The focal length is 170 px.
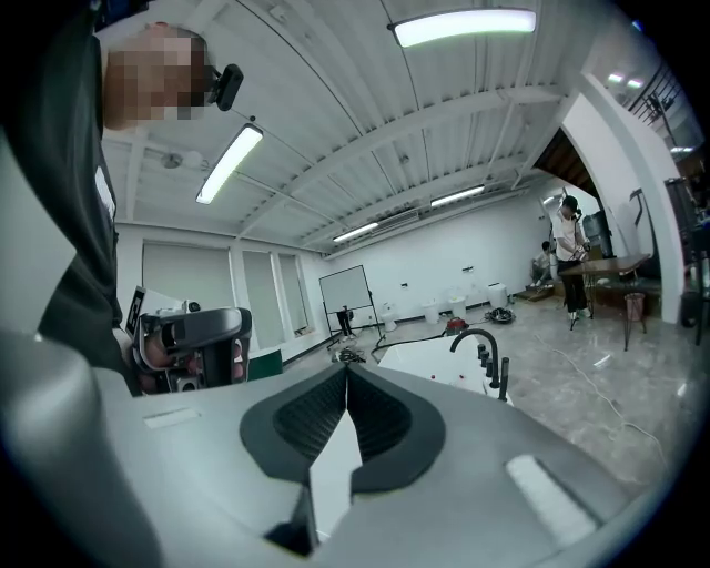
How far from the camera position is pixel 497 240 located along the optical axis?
3.724 m

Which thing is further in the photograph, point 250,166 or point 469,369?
point 250,166

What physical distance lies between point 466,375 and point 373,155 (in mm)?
2877

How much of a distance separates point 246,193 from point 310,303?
10.655 feet

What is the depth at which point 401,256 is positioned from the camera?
4.984 m

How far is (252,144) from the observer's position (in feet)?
3.770

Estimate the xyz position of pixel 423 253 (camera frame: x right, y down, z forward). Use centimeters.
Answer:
(210.0, -81.2, 468.8)

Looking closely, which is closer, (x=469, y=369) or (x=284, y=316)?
(x=469, y=369)

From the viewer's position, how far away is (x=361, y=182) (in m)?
2.749

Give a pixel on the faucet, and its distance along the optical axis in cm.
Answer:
[495, 353], 57.0 cm

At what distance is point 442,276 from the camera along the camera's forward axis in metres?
4.470

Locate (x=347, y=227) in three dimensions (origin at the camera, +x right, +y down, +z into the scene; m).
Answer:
(-0.108, -1.394, 4.287)

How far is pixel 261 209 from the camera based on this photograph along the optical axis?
103.21 inches

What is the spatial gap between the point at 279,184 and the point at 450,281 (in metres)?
4.700

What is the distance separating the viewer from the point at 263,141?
145.0 centimetres

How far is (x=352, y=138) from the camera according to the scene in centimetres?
173.9

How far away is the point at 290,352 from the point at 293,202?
10.696 feet

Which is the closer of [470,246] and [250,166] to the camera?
[250,166]
